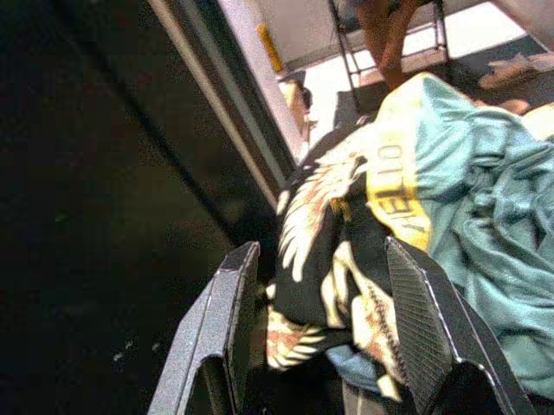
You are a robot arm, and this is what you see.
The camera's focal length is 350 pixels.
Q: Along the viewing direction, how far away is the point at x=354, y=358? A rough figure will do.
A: 24cm.
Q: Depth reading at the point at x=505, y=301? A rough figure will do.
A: 20cm.
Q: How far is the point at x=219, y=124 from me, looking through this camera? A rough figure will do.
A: 36cm.
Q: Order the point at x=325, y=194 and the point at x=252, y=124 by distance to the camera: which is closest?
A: The point at x=325, y=194.
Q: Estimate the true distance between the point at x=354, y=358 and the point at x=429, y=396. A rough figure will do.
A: 17cm.
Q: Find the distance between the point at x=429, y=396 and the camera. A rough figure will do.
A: 8cm.
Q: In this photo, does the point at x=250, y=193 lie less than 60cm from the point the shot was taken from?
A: Yes.
